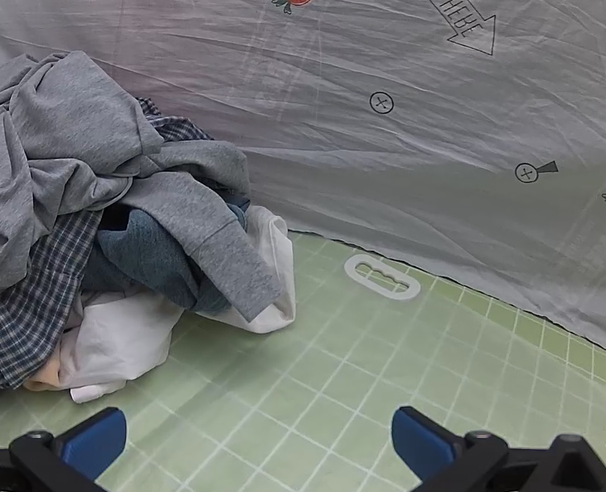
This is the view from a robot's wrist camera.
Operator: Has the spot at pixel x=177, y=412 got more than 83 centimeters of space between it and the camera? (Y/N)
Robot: N
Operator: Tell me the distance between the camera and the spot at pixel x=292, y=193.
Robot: Close to 58.5 centimeters.
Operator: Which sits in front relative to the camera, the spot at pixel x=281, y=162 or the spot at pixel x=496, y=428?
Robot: Going with the spot at pixel x=496, y=428.
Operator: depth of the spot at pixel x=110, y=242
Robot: It's 33.1 centimeters away.
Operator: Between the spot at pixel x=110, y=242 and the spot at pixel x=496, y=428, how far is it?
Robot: I'd say 39.0 centimeters.
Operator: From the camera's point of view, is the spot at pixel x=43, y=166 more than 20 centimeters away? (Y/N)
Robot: Y
